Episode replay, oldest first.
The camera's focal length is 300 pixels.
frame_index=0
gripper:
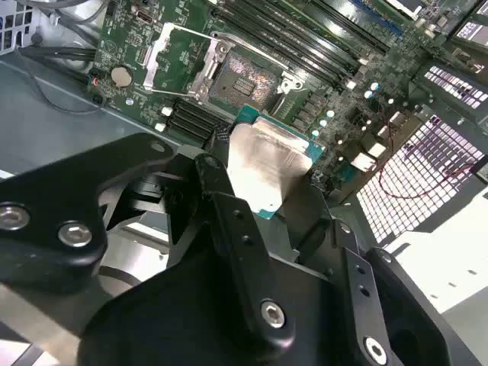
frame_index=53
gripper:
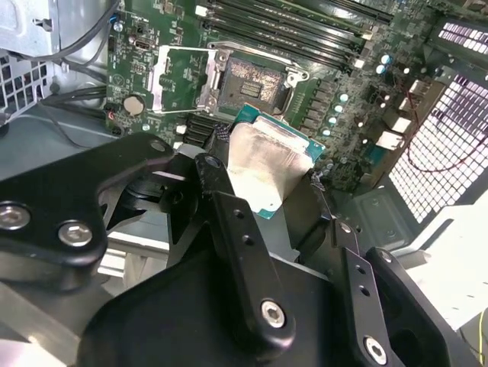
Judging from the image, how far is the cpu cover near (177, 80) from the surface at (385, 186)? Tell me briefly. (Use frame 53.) Just about 243 millimeters.
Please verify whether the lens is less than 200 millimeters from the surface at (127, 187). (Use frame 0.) Yes
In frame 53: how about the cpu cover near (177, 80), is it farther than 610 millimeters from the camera No
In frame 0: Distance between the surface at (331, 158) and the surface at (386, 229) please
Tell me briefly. Approximately 109 millimeters.
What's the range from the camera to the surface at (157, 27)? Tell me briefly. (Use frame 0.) It's about 279 millimeters away.
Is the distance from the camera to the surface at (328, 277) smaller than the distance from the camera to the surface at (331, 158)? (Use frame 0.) Yes
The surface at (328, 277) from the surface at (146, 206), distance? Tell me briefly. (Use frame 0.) The distance is about 66 millimeters.
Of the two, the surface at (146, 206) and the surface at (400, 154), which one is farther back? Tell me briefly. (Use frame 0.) The surface at (400, 154), I'd say.
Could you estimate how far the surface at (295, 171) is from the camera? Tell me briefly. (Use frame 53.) It's about 148 millimeters away.
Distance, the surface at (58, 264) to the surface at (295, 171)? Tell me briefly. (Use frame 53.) That's roughly 112 millimeters.
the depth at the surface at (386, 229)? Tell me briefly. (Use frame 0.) 279 millimeters or so.
